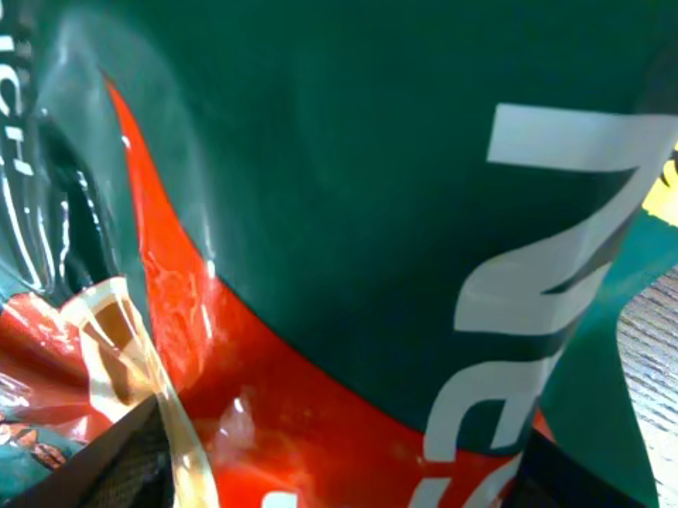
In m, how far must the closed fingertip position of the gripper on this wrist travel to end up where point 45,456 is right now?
0.077

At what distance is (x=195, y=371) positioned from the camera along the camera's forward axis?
62mm

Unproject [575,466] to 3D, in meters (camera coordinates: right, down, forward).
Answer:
(0.034, 0.030, 0.066)

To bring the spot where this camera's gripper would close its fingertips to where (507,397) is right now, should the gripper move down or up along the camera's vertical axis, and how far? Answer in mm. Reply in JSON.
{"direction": "up", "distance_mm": 16}

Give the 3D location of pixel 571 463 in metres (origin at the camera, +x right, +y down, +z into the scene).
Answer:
(0.035, 0.031, 0.069)

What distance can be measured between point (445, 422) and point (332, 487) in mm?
18

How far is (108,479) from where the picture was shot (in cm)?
6.7

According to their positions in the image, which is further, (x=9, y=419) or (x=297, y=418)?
(x=9, y=419)

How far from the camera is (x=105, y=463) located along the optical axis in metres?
0.065

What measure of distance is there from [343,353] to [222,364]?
0.054 feet

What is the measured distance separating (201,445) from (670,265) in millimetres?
101

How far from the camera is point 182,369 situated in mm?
63

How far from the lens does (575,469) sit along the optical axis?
0.065m

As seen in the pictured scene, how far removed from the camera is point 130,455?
0.071 meters

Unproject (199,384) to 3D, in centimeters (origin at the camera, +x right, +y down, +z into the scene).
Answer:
(-1.9, 1.8, 6.2)

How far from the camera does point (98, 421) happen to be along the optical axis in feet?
0.353

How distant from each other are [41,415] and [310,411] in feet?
0.298

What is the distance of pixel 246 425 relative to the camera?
0.061 m

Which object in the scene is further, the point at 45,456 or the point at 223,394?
the point at 45,456

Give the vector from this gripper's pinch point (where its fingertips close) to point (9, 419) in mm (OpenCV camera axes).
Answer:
(-81, 9, 19)

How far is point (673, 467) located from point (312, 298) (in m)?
0.119

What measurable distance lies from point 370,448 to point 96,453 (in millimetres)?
41

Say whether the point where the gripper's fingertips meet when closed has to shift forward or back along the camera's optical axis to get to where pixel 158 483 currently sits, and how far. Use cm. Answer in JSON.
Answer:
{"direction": "back", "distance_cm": 2.3}

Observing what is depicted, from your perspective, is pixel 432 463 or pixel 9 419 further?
pixel 9 419

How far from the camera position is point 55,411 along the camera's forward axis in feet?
0.363
